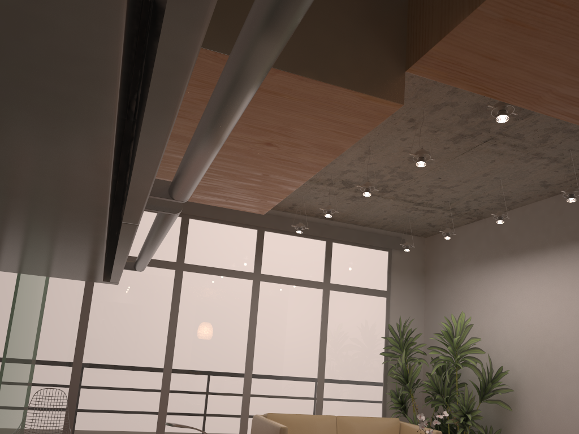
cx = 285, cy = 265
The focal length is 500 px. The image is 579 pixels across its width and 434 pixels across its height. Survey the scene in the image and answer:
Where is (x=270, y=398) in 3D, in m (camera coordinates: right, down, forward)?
(-0.20, 1.72, 6.44)

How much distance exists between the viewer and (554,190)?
17.6 ft

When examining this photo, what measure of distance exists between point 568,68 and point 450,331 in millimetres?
3783

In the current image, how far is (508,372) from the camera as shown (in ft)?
19.0

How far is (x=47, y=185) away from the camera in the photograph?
43 cm

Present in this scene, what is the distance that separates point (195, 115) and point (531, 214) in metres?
4.60

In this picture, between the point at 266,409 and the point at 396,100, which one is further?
the point at 266,409

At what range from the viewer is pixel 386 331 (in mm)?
7181

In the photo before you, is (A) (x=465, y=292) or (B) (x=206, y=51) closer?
(B) (x=206, y=51)

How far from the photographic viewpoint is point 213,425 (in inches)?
242

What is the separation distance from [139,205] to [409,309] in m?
7.22

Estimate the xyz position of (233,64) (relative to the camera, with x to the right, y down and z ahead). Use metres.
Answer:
(-0.03, -0.11, 0.29)

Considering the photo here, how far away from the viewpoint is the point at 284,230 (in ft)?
22.5

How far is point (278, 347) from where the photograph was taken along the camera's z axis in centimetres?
658

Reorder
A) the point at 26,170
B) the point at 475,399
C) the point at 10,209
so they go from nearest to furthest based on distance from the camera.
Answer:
the point at 26,170
the point at 10,209
the point at 475,399

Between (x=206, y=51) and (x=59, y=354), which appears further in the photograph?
(x=59, y=354)

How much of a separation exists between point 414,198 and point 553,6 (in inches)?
161

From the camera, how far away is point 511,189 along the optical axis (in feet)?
17.8

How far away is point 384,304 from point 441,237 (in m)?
1.31

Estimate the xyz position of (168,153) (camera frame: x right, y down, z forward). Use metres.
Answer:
(-0.75, -0.71, 3.17)

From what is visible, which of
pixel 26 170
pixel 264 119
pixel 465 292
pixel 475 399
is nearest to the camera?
pixel 26 170

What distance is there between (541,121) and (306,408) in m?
4.39

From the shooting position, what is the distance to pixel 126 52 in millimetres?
313
